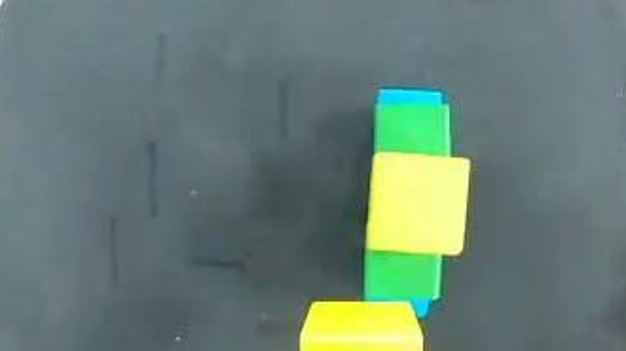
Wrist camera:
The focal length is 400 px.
### Suppose the gripper picks items starting from the bottom of the frame and working up. Which of the green cube near 406,128 or the yellow cube near 420,192 does it pick second?
the green cube

### With y measured downward from the top of the image, whose center has the lower y number, the yellow cube near 420,192 or the green cube near 406,128?
the green cube

